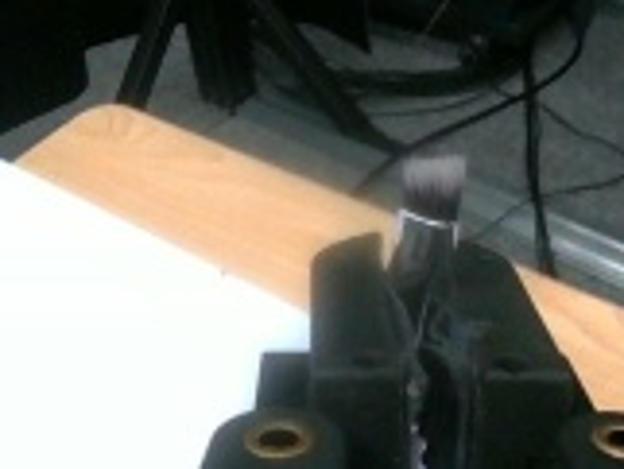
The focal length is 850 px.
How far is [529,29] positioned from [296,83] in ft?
1.482

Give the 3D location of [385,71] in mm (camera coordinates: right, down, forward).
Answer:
(141, -307, 1610)

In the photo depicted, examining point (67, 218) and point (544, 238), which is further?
point (544, 238)

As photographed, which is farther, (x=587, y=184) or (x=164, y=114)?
(x=164, y=114)

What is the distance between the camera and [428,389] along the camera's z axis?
0.280 ft

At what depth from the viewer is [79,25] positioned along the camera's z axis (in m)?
1.396

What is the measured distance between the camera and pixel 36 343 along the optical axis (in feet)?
1.328

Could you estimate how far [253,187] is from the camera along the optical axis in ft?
1.656

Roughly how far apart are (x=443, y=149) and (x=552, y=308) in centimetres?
108.3

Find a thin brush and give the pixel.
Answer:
(424, 215)

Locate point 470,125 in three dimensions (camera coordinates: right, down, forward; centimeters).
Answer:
(28.6, -19.3, 151.8)

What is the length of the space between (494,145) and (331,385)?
4.745 feet

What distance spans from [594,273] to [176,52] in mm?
999

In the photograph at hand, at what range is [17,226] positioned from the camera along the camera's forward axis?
0.467 meters

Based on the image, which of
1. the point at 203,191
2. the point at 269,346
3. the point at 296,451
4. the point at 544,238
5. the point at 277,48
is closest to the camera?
the point at 296,451

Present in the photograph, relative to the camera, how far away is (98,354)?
397 millimetres

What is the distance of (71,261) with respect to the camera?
1.454 ft

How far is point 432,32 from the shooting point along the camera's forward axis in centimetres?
164.9
